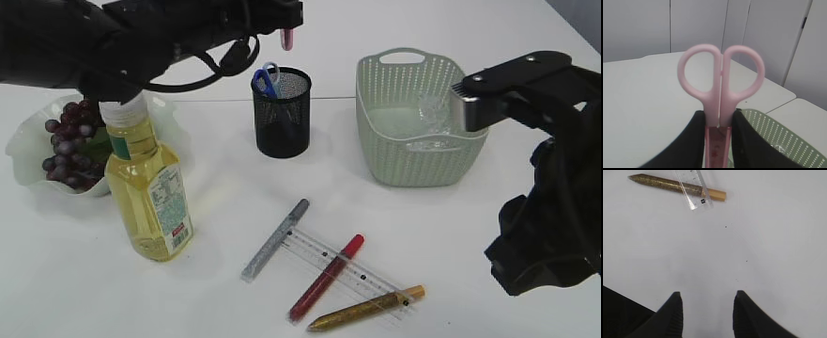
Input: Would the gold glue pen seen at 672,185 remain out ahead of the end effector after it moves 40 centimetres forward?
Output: No
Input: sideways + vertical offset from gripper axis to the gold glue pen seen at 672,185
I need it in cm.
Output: 4.1 to the left, 5.2 up
